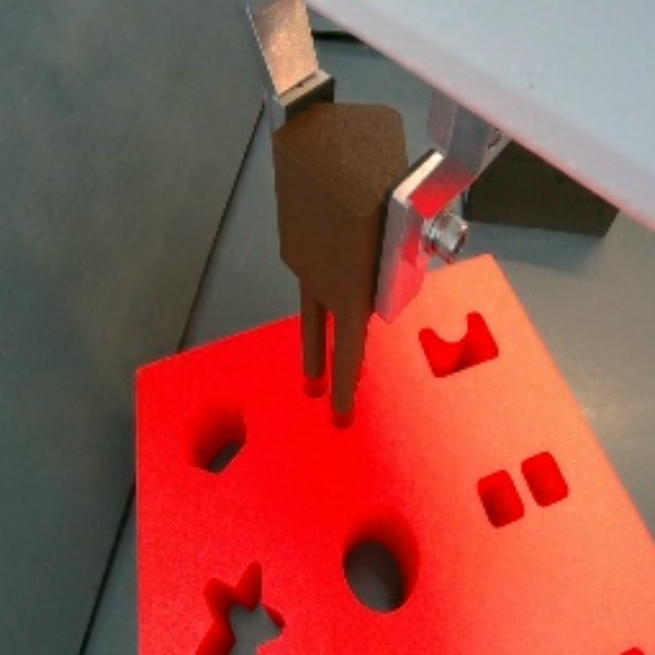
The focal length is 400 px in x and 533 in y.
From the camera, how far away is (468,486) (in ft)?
0.646

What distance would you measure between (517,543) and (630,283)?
0.741 ft

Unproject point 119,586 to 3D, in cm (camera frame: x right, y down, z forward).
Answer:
(-11.7, 11.0, 22.2)

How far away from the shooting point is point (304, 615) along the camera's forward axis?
173mm

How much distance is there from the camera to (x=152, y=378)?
0.744ft

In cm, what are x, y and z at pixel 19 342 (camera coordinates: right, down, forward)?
(-16.8, 0.6, 21.4)

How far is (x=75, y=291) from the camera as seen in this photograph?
24.3 centimetres

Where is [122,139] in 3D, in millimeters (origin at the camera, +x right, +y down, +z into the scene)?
(-150, -103, 289)

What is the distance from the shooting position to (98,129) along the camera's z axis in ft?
0.909

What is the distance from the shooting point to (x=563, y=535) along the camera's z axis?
0.611ft

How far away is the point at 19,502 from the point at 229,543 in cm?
11.2

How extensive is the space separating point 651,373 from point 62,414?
1.248 feet

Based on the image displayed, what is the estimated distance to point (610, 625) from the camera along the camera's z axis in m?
0.170

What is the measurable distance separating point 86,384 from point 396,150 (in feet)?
0.691

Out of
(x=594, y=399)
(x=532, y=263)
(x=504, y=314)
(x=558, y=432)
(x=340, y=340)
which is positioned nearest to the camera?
(x=340, y=340)

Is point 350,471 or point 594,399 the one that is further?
point 594,399

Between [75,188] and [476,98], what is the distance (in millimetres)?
265

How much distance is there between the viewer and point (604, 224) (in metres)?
0.335

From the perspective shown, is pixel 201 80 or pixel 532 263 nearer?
pixel 532 263

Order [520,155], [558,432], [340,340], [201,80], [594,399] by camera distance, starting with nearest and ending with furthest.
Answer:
1. [340,340]
2. [558,432]
3. [594,399]
4. [520,155]
5. [201,80]

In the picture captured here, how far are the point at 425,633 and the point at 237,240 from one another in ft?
0.857

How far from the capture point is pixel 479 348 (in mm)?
250

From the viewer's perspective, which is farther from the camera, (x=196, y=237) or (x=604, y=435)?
(x=196, y=237)
